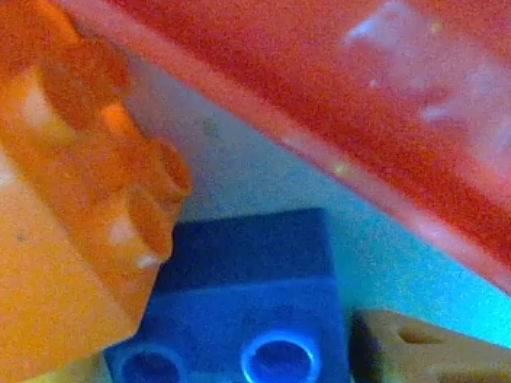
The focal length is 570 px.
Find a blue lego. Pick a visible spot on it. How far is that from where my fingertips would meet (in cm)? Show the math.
Where the fingertips would meet: pixel (240, 342), depth ≈ 9.3 cm
Blue lego: pixel (230, 379), depth ≈ 7.3 cm
Ahead = object depth - fingertip depth = 7.3 - 9.3 = -2.0 cm
Right of the fingertips ≈ -0.2 cm
Down from the fingertips ≈ -0.3 cm
Total distance = sqrt(ahead^2 + right^2 + down^2) = sqrt((-2.0)^2 + (-0.2)^2 + (-0.3)^2) = 2.0 cm
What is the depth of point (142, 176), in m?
0.07
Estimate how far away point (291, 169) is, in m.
0.08
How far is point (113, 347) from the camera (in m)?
0.07
